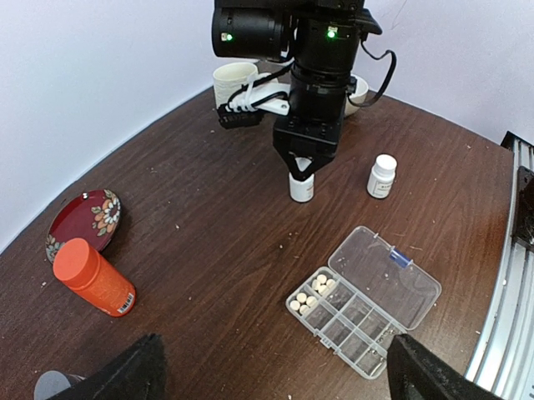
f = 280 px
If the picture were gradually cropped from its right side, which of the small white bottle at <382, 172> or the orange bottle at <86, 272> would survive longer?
The orange bottle.
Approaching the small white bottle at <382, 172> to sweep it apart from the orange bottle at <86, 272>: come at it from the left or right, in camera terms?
Left.
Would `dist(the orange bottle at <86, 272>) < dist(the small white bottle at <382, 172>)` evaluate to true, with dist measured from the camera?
Yes.
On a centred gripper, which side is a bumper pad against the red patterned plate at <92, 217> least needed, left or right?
Right.
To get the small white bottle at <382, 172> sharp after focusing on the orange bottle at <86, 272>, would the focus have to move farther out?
Yes.
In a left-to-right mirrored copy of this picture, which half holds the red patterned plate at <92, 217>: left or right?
Right.
